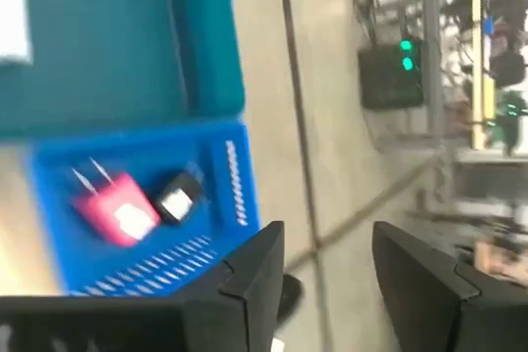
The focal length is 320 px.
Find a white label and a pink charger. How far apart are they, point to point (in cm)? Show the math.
White label: at (177, 201), depth ≈ 24.3 cm
Pink charger: at (120, 214), depth ≈ 20.7 cm
Offset across the image ≈ 2.4 cm
Depth offset = 24.3 − 20.7 = 3.6 cm
Total distance = √(offset across the image² + depth offset²) = √(2.4² + 3.6²) = 4.3 cm
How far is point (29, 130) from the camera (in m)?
0.193
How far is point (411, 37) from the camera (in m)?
2.473
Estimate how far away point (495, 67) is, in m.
2.600
